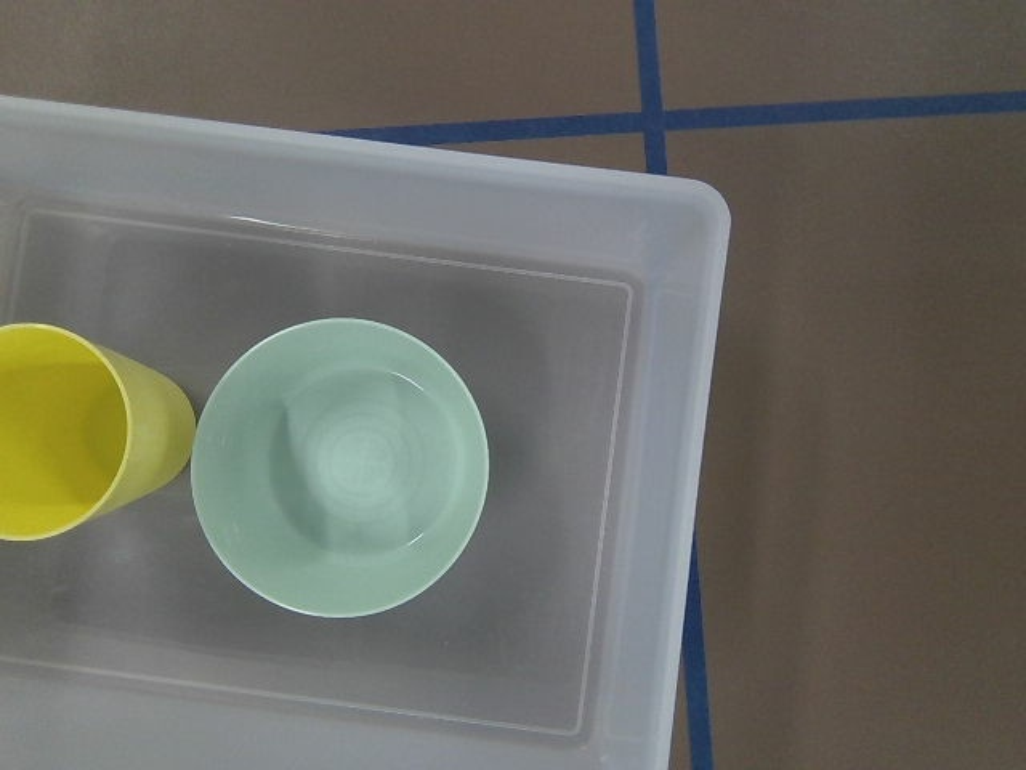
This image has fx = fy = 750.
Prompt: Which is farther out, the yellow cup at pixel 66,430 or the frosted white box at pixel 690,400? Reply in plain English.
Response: Comparing how far the yellow cup at pixel 66,430 and the frosted white box at pixel 690,400 are from the camera, the farther is the yellow cup.

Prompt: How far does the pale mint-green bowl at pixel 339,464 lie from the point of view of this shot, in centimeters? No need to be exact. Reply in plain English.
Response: The distance between the lens and the pale mint-green bowl at pixel 339,464 is 35 cm.

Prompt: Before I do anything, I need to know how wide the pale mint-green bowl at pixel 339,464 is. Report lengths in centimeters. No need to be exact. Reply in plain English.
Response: The estimated width of the pale mint-green bowl at pixel 339,464 is 12 cm.

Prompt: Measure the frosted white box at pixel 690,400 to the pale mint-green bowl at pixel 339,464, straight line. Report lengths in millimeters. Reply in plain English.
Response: Measured point to point, the frosted white box at pixel 690,400 and the pale mint-green bowl at pixel 339,464 are 171 mm apart.

